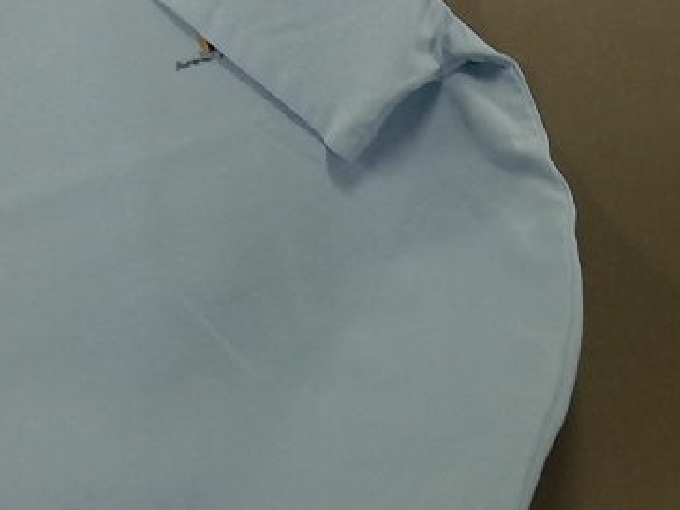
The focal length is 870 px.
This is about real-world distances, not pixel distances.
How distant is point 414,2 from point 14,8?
24.5 centimetres

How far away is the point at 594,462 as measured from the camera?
0.386 m

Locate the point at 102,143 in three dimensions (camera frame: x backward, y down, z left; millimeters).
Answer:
(-490, -62, 131)

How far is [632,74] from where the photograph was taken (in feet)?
1.381

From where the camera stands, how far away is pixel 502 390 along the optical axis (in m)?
0.403

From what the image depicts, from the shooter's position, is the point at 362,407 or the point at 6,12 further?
the point at 6,12

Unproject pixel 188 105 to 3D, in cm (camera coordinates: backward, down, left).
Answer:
(-48.2, -8.2, 8.3)

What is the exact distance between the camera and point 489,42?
44.6 cm

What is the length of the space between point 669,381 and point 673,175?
9.8 cm

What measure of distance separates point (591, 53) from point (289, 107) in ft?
0.530

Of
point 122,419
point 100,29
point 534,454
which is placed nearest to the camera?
point 534,454

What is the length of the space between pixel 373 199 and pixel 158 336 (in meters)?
0.130

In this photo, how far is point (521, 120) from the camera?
43.0 centimetres

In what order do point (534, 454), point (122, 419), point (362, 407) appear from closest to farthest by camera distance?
point (534, 454)
point (362, 407)
point (122, 419)

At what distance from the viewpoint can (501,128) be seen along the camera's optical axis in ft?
1.417

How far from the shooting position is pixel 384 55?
18.02 inches

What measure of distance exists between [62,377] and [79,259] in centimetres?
6.2

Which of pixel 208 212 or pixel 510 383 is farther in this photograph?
pixel 208 212

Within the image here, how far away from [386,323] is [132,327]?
13.4 cm

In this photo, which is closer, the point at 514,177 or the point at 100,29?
the point at 514,177

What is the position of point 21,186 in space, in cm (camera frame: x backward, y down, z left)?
(-49.8, -3.9, 17.6)

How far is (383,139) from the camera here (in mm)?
448

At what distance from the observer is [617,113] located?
0.418m
